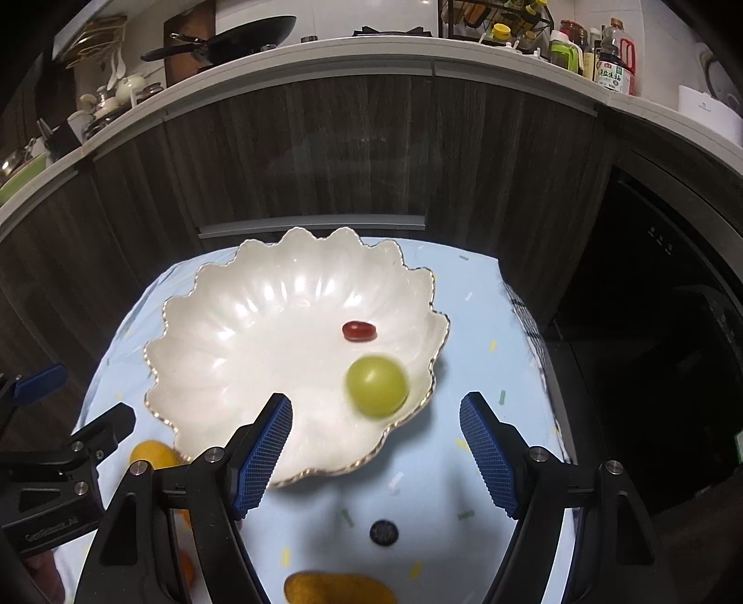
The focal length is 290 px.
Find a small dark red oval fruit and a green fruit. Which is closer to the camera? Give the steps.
Small dark red oval fruit: at (354, 330), depth ≈ 28.3 cm
Green fruit: at (377, 386), depth ≈ 20.6 cm
Compare the depths: 20.6 < 28.3
Closer: green fruit
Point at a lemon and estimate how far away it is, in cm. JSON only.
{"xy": [153, 451], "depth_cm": 16.3}
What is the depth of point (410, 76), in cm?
36.7
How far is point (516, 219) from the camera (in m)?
0.564
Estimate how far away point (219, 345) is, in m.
0.284
